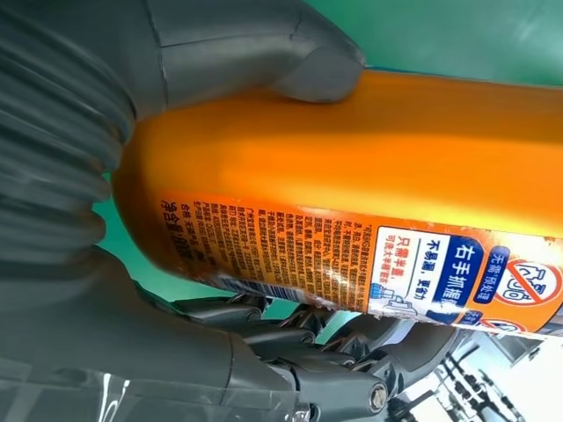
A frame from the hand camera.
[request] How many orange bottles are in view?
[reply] There is one orange bottle.
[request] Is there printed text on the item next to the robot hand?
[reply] Yes, there is printed text on it.
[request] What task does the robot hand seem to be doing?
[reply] Grasping an orange bottle
[request] Is the bottle at pixel x=428, y=168 out past 19 cm from the camera?
[reply] No
[request] I want to know how far pixel x=267, y=163 is from the camera.
[reply] About 9.4 cm
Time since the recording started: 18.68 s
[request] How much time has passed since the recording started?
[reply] 18.68 s have passed since the recording started.
[request] Is pixel x=354, y=159 in excess of 5 cm from the lens?
[reply] Yes
